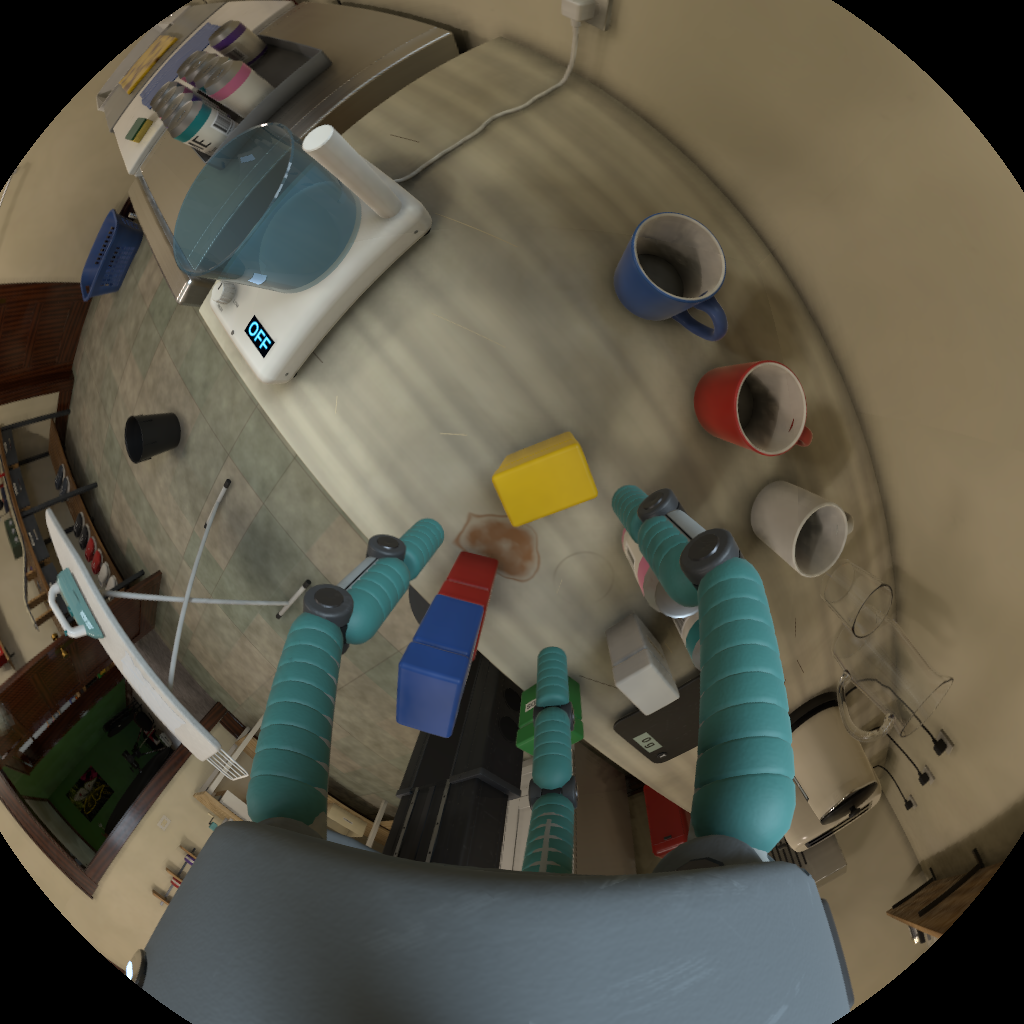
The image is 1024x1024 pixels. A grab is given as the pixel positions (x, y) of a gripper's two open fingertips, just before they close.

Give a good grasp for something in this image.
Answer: [[614, 690], [674, 651]]

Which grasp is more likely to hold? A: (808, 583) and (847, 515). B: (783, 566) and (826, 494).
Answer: B

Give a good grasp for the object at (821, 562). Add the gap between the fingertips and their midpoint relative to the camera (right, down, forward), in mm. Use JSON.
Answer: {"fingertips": [[784, 566], [824, 492]], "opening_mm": 90, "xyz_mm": [304, 19, 292]}

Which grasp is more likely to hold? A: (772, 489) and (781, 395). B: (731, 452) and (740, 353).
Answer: B

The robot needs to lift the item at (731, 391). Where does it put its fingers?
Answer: [[750, 456], [755, 356]]

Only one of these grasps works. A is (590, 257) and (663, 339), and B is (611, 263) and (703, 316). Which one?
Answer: B

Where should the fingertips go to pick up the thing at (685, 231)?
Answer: [[615, 256], [681, 317]]

